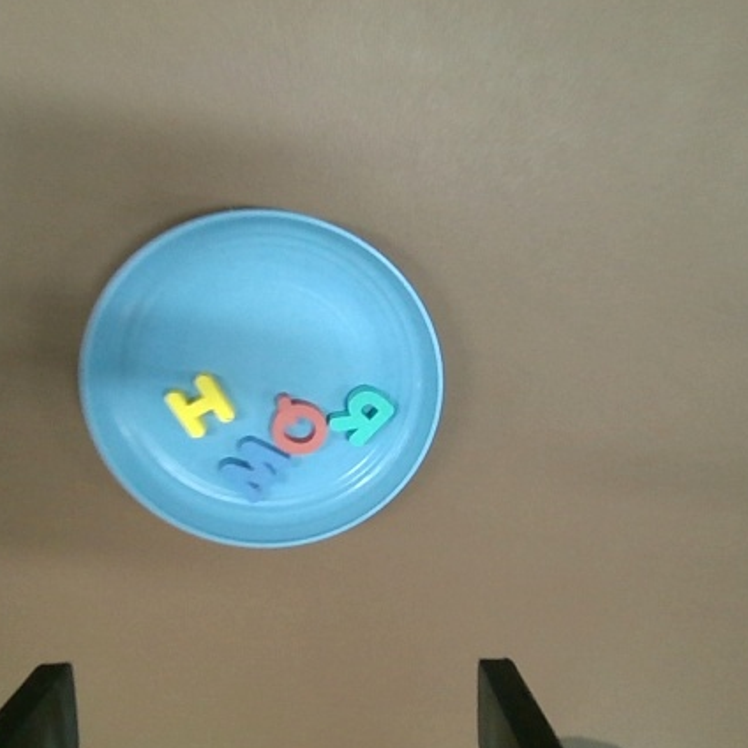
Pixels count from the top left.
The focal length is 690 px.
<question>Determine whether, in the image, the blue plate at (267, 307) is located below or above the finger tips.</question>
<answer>above</answer>
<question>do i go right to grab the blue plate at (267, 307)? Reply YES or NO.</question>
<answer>NO</answer>
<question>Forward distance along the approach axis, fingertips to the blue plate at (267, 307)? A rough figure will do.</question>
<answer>22 cm</answer>
